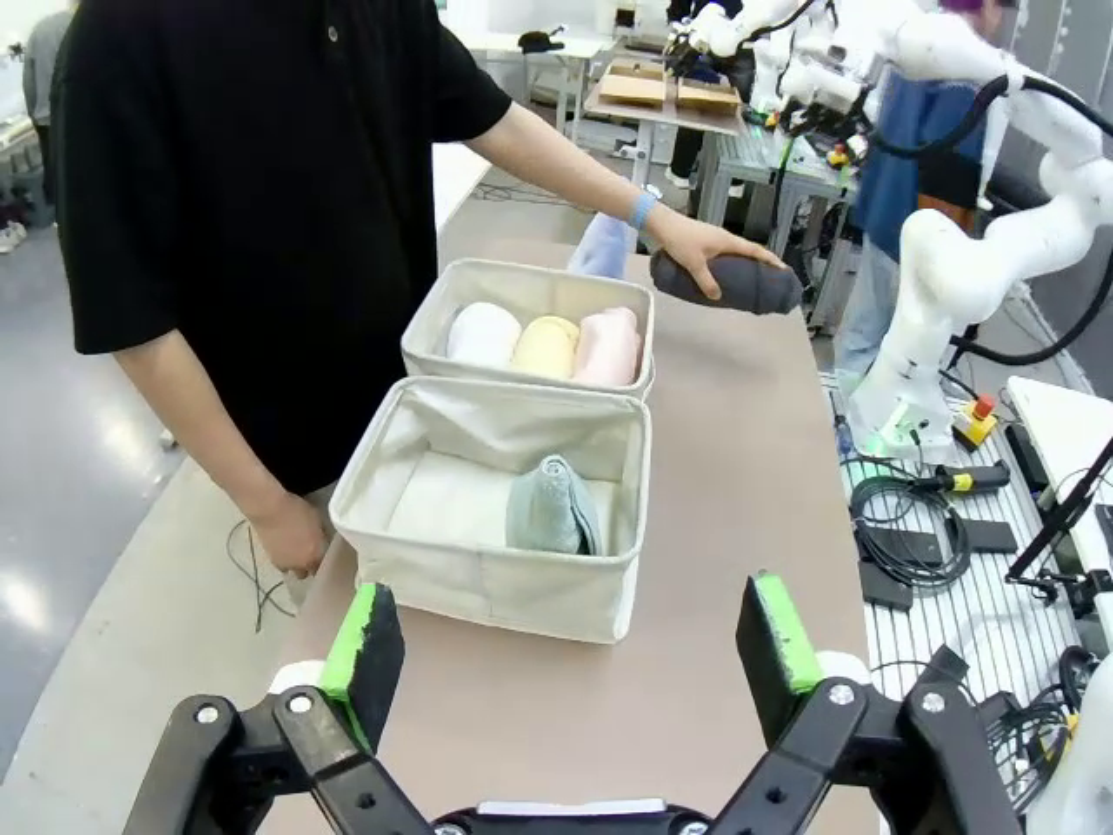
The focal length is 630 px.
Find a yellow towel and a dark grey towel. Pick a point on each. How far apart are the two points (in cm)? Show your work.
Yellow towel: at (546, 347), depth ≈ 79.7 cm
Dark grey towel: at (759, 287), depth ≈ 83.2 cm
Gap across the image ≈ 30.9 cm
Depth gap = 83.2 - 79.7 = 3.5 cm
Total distance = √(gap across the image² + depth gap²) = √(30.9² + 3.5²) = 31.1 cm
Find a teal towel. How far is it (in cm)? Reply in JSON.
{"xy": [550, 508], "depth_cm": 50.7}
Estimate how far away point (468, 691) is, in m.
0.547
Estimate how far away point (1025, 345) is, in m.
2.586
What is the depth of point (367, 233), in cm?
65.4
